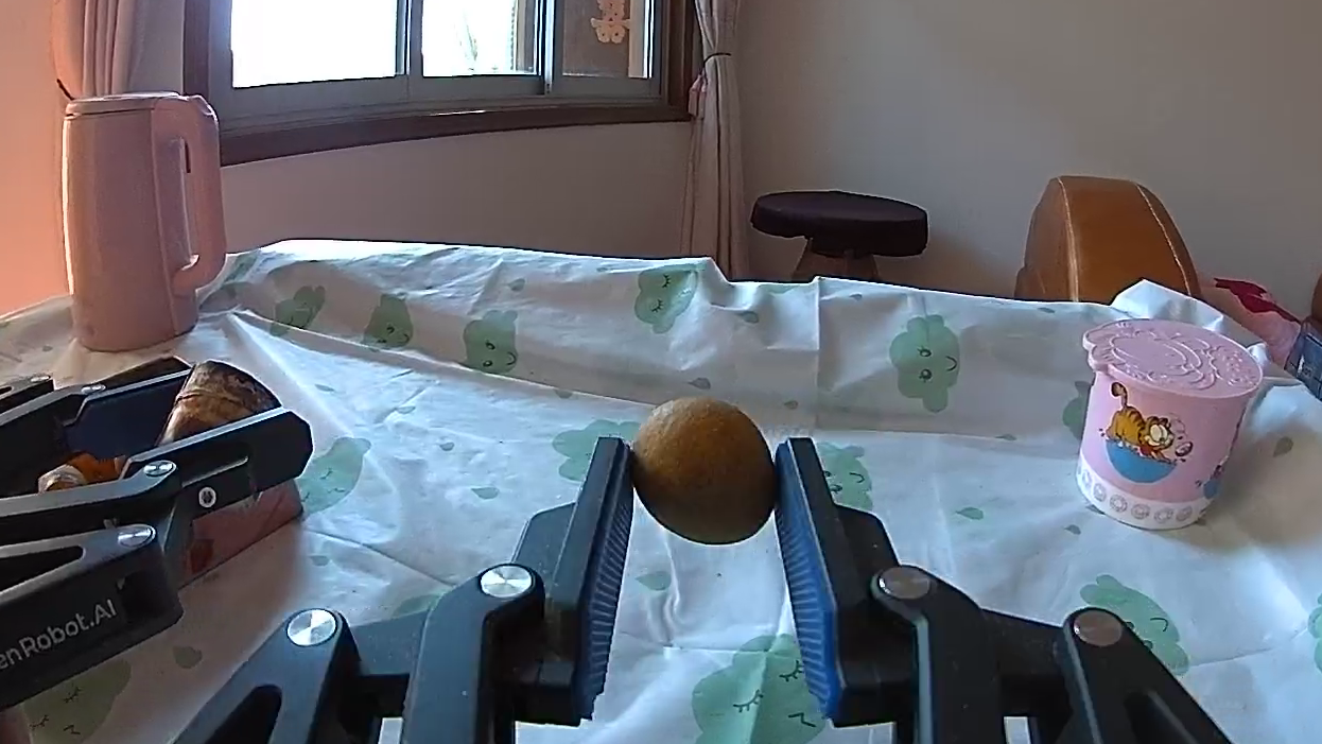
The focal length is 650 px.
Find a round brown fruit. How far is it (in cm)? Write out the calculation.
Location: (703, 479)
Edges: (701, 397), (706, 542)
Size in the image = √((706 − 701)² + (542 − 397)²) = 145 px
True size ≈ 2.7 cm
Distance = focal length × true size ÷ size in the image = 650 × 2.7 ÷ 145 = 12.1 cm
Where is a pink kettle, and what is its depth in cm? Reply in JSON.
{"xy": [144, 206], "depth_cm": 39.6}
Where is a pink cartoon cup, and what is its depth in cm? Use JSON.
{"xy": [1169, 388], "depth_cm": 23.7}
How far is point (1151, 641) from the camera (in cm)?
18.4
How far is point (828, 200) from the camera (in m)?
2.242
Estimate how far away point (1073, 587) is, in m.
0.225
